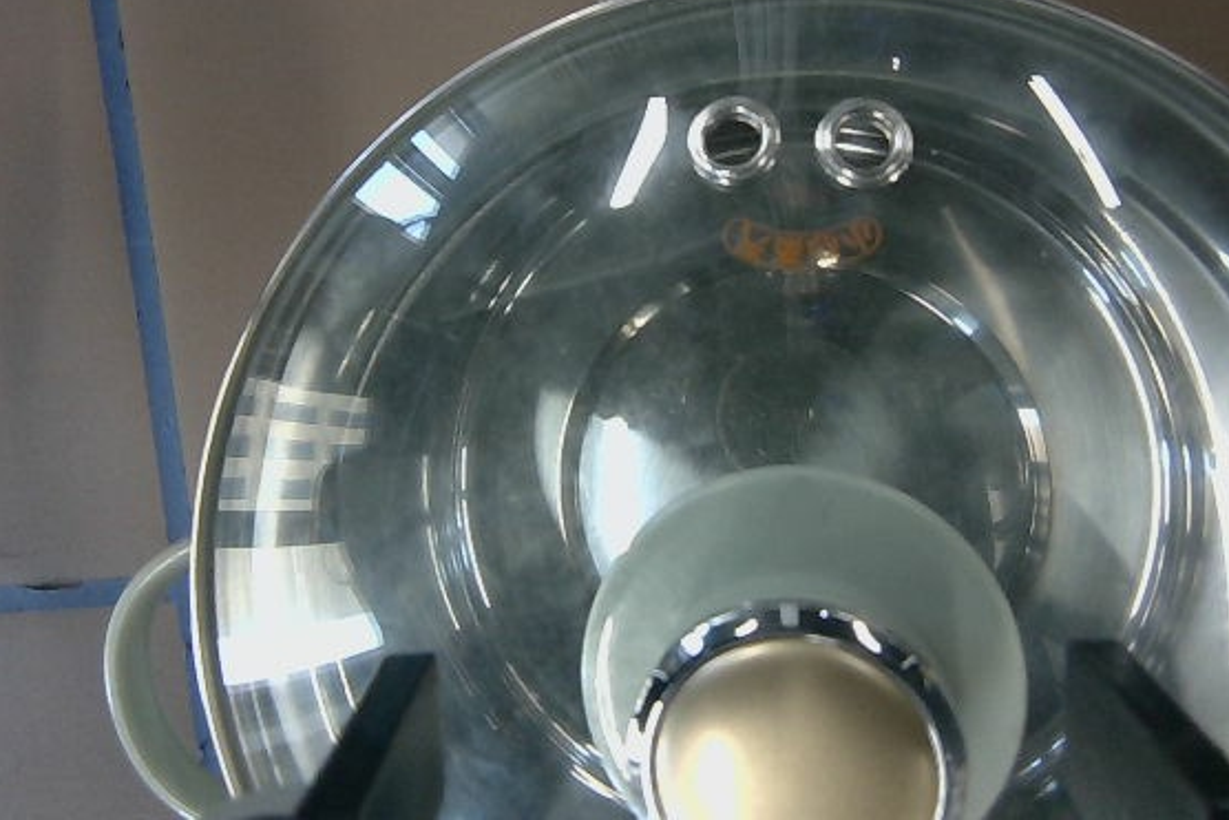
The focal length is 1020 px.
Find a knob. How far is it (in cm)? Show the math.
Location: (790, 732)
Edge pixels: (648, 726), (938, 726)
Size in the image = 938 - 648 = 290 px
Physical size ≈ 3.8 cm
Distance from the camera = focal length · physical size / size in the image = 1020 · 3.8 / 290 = 13.4 cm
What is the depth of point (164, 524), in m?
0.36
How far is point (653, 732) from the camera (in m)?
0.14
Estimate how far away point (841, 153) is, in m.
0.22
